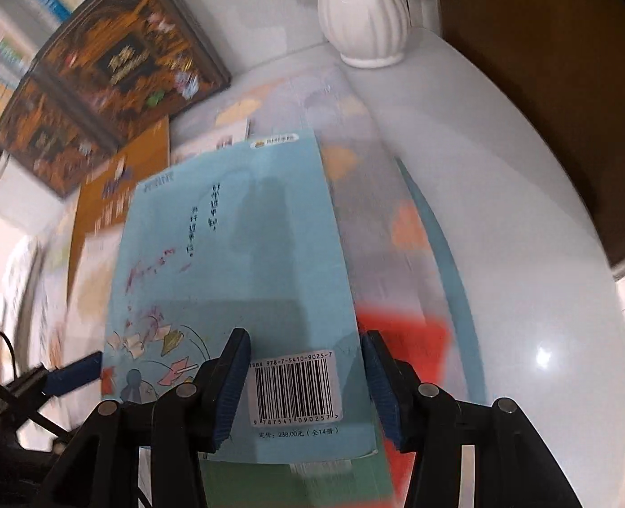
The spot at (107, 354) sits 12.6 centimetres from the camera.
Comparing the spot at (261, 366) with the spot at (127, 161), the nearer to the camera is the spot at (261, 366).
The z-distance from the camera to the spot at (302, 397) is 10.0 centimetres.
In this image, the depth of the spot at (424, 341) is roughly 10.1 centimetres.
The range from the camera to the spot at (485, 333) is 9.5 centimetres.
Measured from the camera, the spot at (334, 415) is 9.6 centimetres away.
